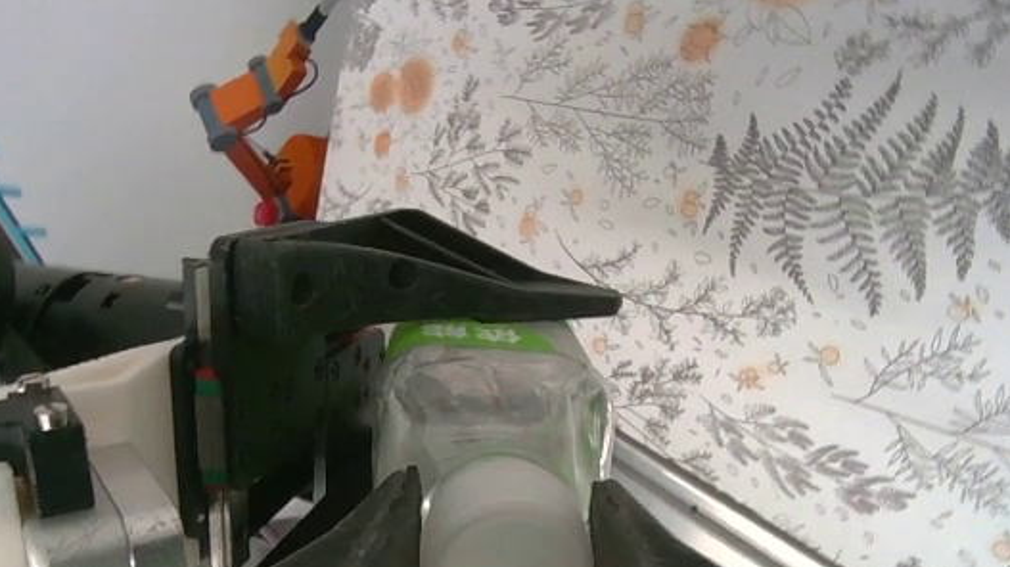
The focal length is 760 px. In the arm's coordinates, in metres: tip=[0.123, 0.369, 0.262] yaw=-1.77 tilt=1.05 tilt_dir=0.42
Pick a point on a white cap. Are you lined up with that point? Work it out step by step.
White cap: pixel (505, 531)
Spot straight below the gripper: (927, 404)
Error right in the picture ≈ 0.010 m, after correcting for the viewing angle (in raw pixels, the point is left of the landing spot)
Error up in the picture ≈ -0.004 m
Picture right, in the arm's axes = (cos(yaw), sin(yaw)) = (cos(-1.77), sin(-1.77)) = (-0.198, -0.980)
Picture up, in the arm's axes = (-sin(yaw), cos(yaw)) = (0.980, -0.198)
Move = error right × picture right + error up × picture up = 0.010 × (-0.198, -0.980) + (-0.004) × (0.980, -0.198) = (-0.006, -0.009) m
New position = tip + move = (0.123, 0.369) + (-0.006, -0.009) = (0.117, 0.360) m
Distance to move = √((-0.006)² + (-0.009)²) = 0.011 m
Lined up (within 0.02 m)? 0.011 < 0.02, so yes
